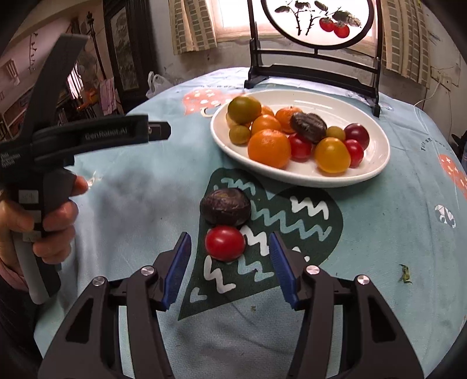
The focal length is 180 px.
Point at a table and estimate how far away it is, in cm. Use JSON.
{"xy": [379, 233], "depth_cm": 12.6}
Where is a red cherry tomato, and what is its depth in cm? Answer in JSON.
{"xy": [224, 242], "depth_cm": 12.6}
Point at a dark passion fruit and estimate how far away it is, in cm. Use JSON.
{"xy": [225, 206], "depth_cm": 14.0}
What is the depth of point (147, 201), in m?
0.192
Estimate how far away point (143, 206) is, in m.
0.187
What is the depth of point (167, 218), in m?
0.173
